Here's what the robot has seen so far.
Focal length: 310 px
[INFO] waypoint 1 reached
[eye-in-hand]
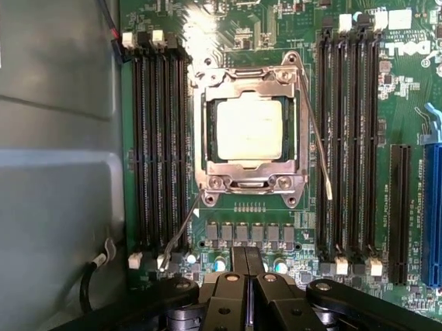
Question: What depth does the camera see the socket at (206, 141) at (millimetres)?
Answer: 208 mm

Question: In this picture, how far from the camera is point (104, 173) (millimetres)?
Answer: 207 mm

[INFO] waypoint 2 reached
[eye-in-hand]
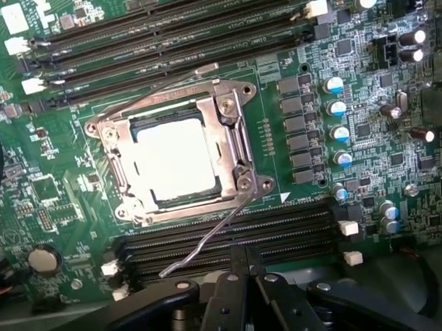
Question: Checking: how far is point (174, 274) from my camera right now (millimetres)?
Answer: 204 mm

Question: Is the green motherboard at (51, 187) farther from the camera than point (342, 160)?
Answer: Yes

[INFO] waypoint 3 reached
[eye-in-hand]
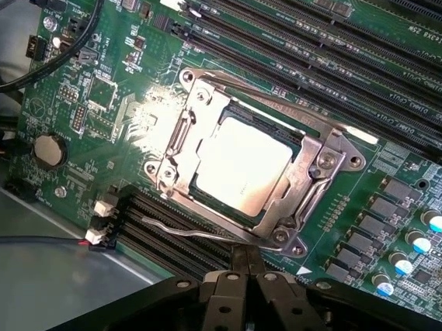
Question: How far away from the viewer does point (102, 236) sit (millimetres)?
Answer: 180 mm

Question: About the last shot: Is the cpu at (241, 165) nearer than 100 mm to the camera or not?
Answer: No

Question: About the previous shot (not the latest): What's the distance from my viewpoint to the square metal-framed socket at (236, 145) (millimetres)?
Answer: 171 mm

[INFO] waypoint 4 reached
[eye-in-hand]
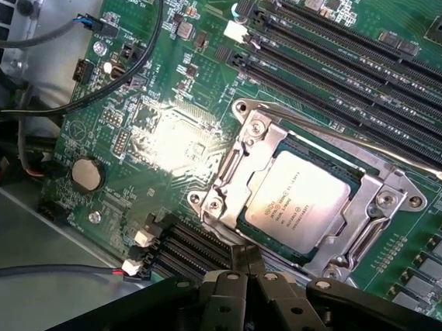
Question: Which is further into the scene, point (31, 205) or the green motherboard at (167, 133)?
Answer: Point (31, 205)

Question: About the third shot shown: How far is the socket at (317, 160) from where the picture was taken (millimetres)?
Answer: 147 mm

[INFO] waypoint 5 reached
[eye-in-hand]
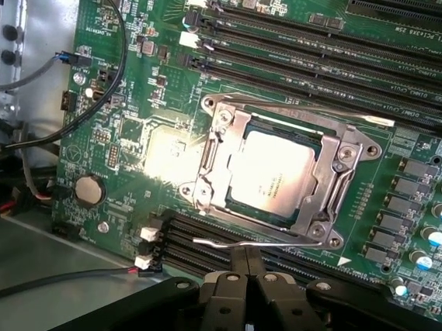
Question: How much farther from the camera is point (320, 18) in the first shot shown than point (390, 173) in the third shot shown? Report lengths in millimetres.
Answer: 57 mm

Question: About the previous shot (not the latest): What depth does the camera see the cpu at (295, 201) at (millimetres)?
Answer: 149 mm

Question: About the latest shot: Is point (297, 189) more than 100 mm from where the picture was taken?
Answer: Yes

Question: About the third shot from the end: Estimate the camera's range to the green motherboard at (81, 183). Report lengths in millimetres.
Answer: 194 mm

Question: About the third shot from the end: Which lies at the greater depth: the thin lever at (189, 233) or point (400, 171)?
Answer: The thin lever at (189, 233)

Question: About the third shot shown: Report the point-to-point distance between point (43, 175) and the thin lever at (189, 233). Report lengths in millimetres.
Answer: 109 mm

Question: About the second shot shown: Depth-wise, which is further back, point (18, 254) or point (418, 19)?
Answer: Point (18, 254)

